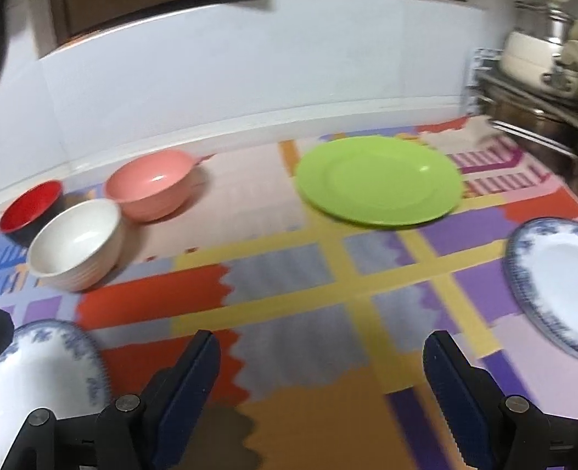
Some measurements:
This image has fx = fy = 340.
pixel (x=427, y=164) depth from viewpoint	44 cm
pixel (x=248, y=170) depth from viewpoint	49 cm
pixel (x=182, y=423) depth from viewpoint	8 cm
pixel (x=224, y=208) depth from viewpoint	42 cm
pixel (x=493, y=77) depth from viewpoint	45 cm
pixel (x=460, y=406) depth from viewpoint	7 cm
